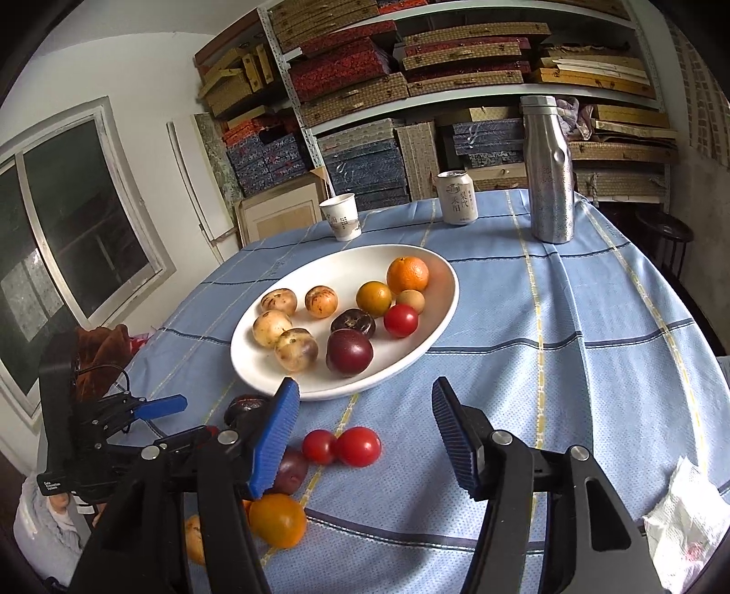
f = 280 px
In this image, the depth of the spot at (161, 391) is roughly 12.5 in.
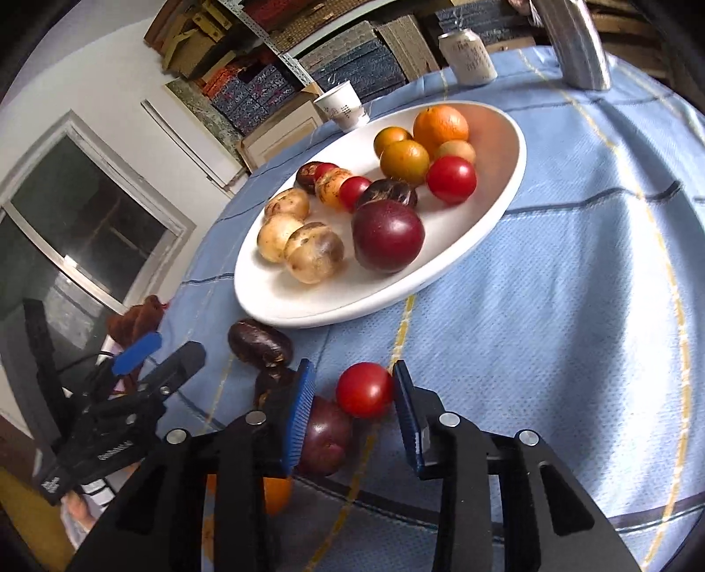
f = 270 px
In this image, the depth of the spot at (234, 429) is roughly 2.8 in.
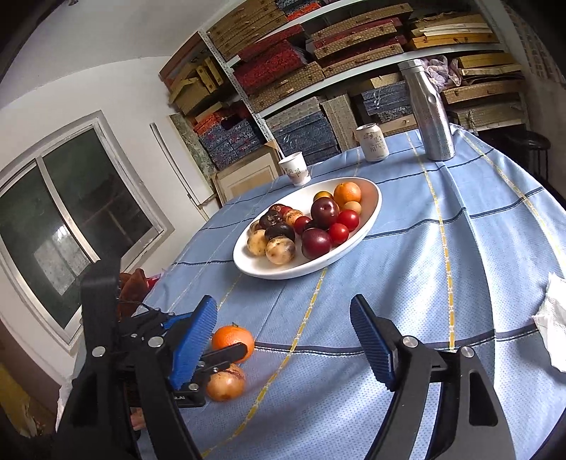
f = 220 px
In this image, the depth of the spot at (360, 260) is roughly 10.0 in.
